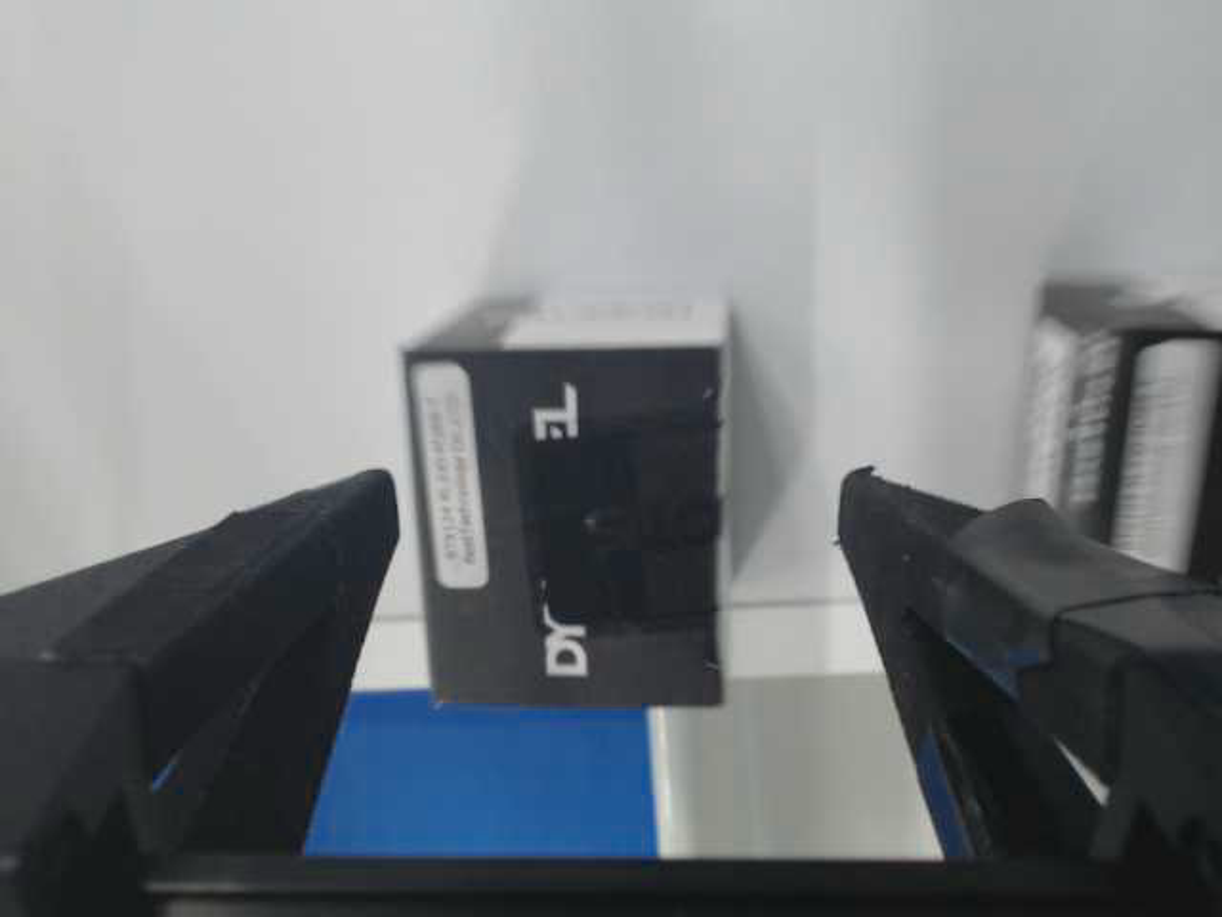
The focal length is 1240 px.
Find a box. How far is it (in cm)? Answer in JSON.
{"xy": [566, 415], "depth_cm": 18.7}
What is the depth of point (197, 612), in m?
0.10
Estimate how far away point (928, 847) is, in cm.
33.5
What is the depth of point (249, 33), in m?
0.23
